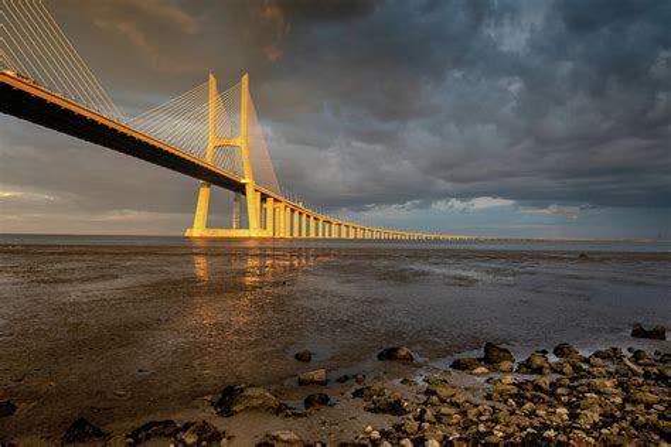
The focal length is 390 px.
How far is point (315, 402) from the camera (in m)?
4.645
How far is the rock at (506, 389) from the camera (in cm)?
496.9
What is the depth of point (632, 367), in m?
5.930
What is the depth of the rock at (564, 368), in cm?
593.0
